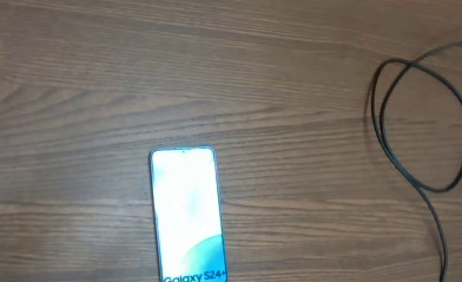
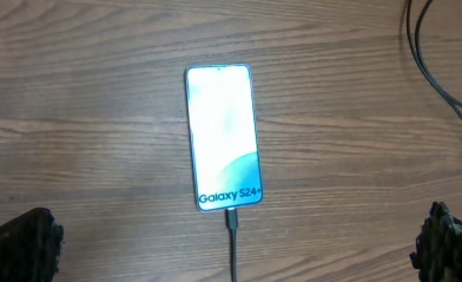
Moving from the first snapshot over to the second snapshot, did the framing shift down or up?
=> down
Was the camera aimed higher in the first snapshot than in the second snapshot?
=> yes
